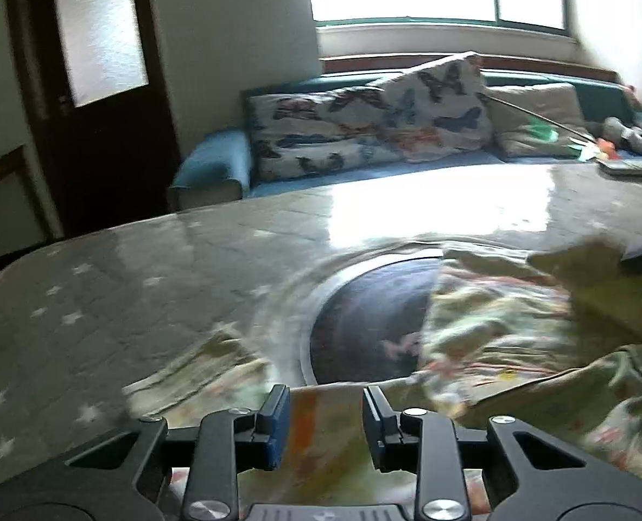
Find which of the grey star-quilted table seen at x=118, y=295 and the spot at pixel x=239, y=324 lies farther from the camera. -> The grey star-quilted table seen at x=118, y=295
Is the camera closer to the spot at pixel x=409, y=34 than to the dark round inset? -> Nope
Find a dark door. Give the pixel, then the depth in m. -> x=91, y=77, 1.927 m
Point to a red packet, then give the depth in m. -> Red packet not visible
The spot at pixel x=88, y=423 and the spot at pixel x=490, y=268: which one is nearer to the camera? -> The spot at pixel x=88, y=423
